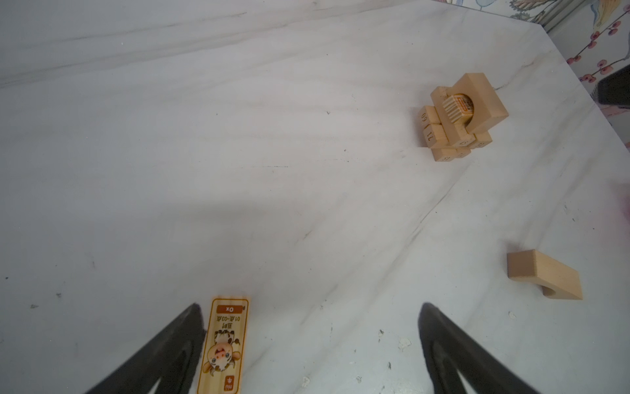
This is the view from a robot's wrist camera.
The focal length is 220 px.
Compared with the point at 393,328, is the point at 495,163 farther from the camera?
Yes.
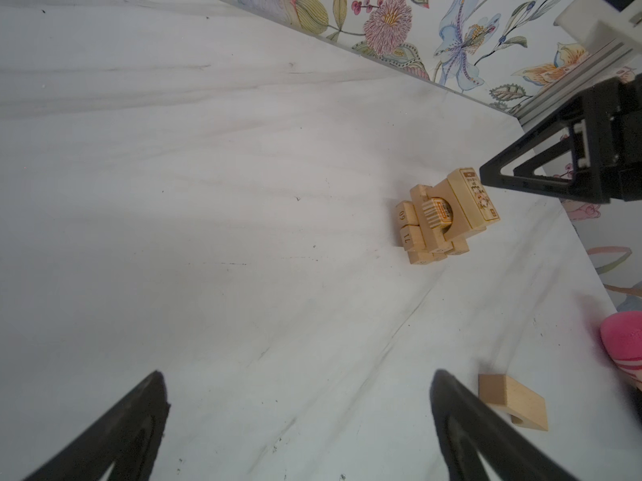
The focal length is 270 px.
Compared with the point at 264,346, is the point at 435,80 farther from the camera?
Yes.
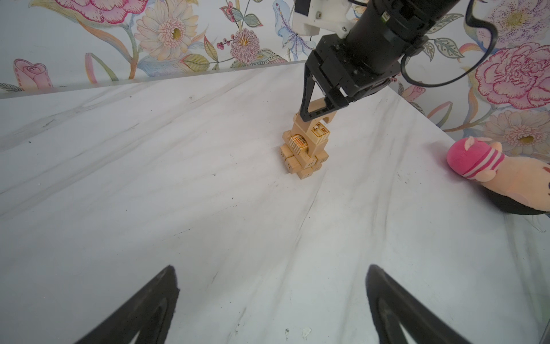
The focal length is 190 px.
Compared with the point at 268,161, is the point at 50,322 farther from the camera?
No.
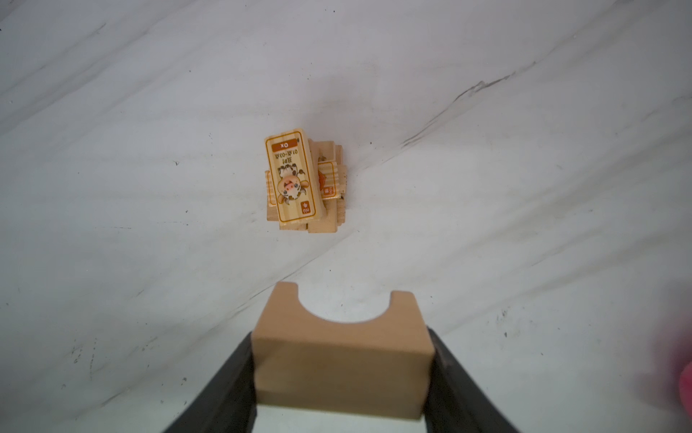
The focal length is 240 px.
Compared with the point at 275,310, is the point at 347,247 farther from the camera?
Yes.
